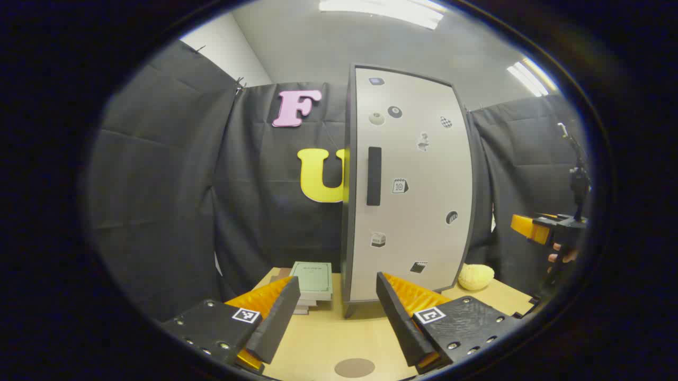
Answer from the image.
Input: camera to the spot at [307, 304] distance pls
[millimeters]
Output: 475 mm or so.
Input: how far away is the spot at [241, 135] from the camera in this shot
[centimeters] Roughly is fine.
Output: Close to 86 cm.
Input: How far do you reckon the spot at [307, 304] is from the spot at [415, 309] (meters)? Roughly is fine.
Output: My estimate is 0.57 m.
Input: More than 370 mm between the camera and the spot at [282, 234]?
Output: Yes.
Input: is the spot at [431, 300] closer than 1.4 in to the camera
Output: No.
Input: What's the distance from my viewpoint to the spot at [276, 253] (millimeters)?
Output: The camera is 848 mm from the spot at [276, 253].
